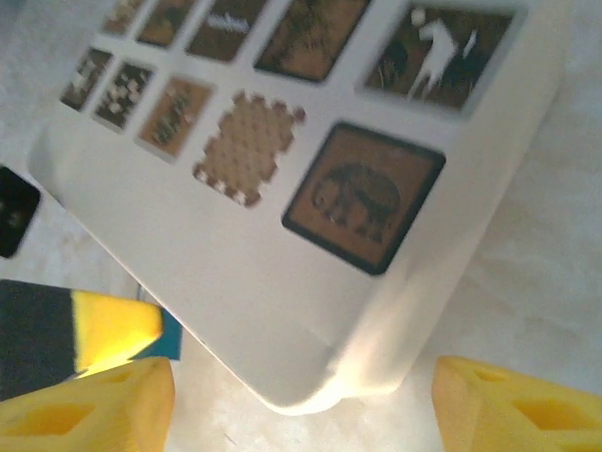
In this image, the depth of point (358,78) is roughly 5.1in.
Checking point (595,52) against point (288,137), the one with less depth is point (288,137).
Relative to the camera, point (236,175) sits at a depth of 5.7in.
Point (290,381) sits 4.4in from the camera.
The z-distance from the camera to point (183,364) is 9.4in.
